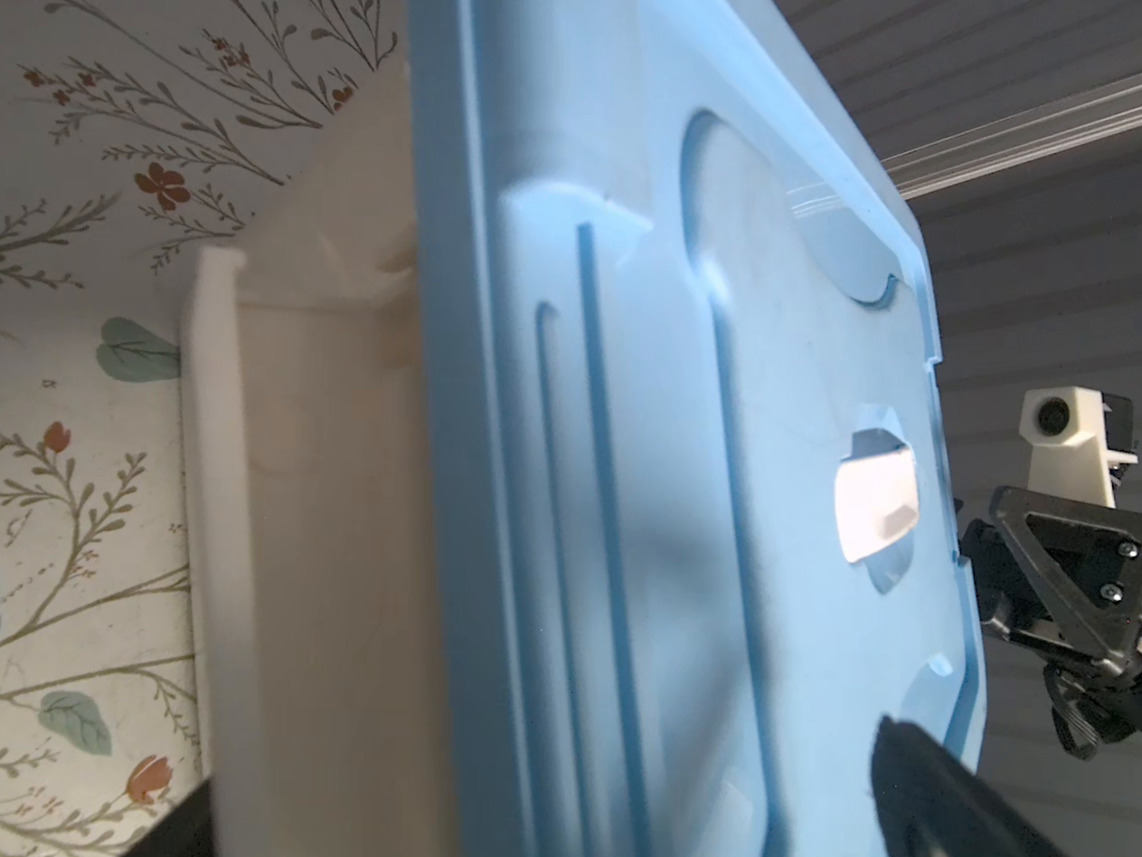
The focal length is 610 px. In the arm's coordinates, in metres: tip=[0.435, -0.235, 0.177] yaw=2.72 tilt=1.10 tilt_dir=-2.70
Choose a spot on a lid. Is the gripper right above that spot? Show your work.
Lid: at (656, 431)
Going straight down, the gripper lands at: (170, 683)
Error right in the picture ≈ -0.009 m, ignoring height (the point only appears right of the landing spot because of the viewpoint)
Error up in the picture ≈ 0.045 m
Picture right, in the arm's axes = (cos(yaw), sin(yaw)) = (cos(2.72), sin(2.72)) = (-0.912, 0.409)
Picture up, in the arm's axes = (-sin(yaw), cos(yaw)) = (-0.409, -0.912)
Move = error right × picture right + error up × picture up = -0.009 × (-0.912, 0.409) + 0.045 × (-0.409, -0.912) = (-0.010, -0.045) m
Goal = tip + move = (0.435, -0.235) + (-0.010, -0.045) = (0.425, -0.280) m
Length of the move = √((-0.010)² + (-0.045)²) = 0.046 m
Lined up (within 0.02 m)? 0.046 ≥ 0.02, so no
